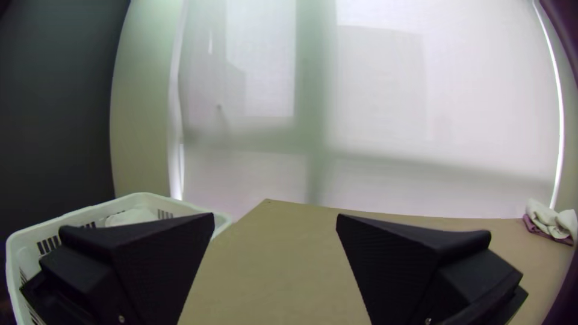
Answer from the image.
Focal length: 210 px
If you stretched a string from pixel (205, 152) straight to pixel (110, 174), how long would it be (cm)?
75.4 centimeters
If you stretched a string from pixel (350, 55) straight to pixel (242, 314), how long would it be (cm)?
65.0 centimeters
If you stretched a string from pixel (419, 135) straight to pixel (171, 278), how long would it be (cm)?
65.5 centimeters
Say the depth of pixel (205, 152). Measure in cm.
71.4 centimeters
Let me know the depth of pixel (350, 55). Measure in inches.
20.5 inches
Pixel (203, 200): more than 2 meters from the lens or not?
no
